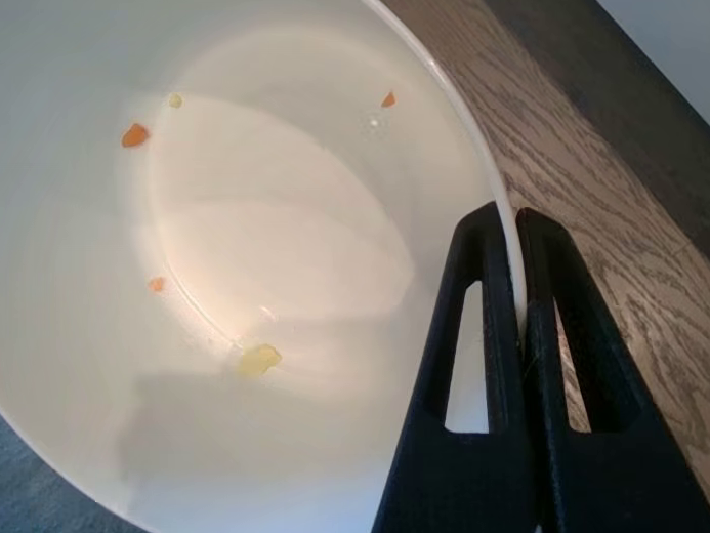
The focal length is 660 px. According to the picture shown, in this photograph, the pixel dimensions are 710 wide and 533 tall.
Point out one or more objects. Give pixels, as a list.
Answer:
- dish (190, 229)

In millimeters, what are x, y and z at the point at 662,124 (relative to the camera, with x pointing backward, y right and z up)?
(-676, 334, 155)

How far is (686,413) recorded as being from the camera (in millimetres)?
623

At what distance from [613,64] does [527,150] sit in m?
0.14

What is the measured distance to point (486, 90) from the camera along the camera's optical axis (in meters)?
0.72

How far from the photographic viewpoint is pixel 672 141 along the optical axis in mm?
671

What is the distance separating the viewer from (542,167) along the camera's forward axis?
69.3 cm

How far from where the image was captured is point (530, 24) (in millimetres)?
724

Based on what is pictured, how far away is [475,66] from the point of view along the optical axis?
2.383 ft

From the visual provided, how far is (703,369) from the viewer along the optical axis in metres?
0.63

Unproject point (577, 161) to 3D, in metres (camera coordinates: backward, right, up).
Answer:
(-0.687, 0.240, 0.114)

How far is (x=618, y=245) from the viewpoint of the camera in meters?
0.66
